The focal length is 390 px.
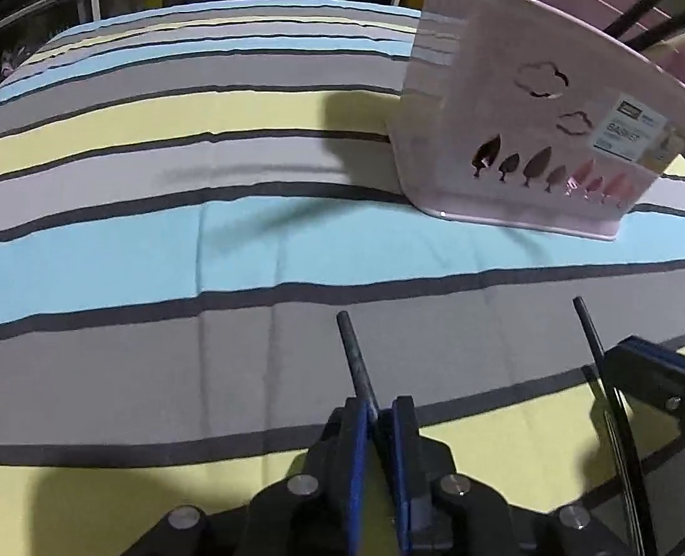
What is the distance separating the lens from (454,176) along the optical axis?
0.16 metres

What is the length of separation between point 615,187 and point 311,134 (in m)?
0.17

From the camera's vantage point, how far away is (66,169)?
0.532ft

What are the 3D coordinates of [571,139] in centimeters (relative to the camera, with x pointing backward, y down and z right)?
(-14.1, -6.3, 9.8)

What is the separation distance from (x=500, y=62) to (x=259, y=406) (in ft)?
0.47

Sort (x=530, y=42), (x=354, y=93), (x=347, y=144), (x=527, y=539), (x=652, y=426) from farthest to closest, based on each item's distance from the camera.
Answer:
(x=354, y=93) > (x=347, y=144) > (x=652, y=426) > (x=530, y=42) > (x=527, y=539)

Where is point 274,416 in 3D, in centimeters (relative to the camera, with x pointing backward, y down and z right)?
(-11.5, 4.3, -2.2)

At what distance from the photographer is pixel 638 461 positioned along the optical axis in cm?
11.7

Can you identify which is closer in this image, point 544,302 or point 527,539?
point 527,539

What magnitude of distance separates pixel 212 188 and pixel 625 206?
22.1 centimetres

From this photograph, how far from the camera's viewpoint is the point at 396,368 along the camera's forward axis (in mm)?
130

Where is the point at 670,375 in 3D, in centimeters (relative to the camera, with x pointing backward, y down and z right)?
(-10.3, 3.4, 12.2)

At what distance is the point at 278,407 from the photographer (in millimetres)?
117

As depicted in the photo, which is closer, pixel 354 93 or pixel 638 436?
pixel 638 436

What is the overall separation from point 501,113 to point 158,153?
160 millimetres

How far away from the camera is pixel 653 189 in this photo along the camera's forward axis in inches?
9.44

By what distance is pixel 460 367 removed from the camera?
0.437 ft

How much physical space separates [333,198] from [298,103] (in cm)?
8.4

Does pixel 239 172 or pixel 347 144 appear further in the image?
pixel 347 144

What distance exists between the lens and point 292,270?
14.6 centimetres

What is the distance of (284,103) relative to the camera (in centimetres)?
21.0

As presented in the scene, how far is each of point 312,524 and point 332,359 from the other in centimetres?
6.5

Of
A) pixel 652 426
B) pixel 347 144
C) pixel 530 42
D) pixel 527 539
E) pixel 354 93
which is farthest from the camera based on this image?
pixel 354 93
